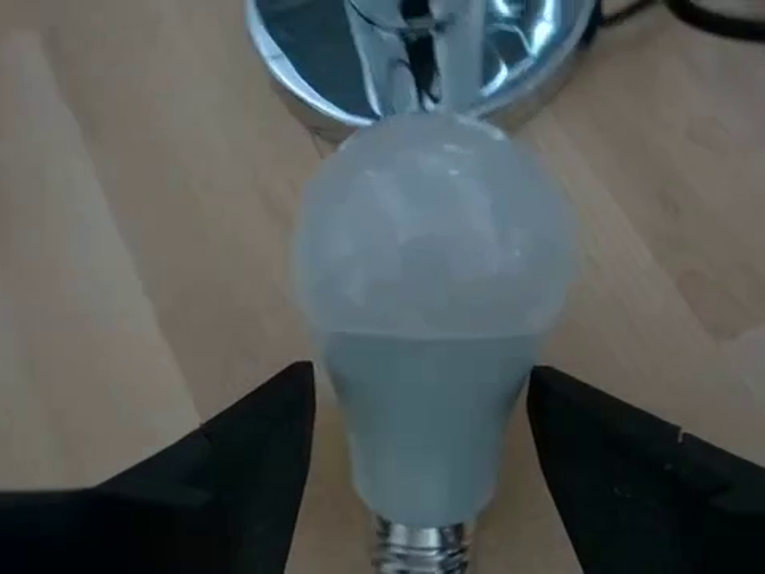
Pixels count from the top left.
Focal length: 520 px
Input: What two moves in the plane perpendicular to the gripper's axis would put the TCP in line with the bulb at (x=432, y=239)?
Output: 0 mm right; 31 mm up
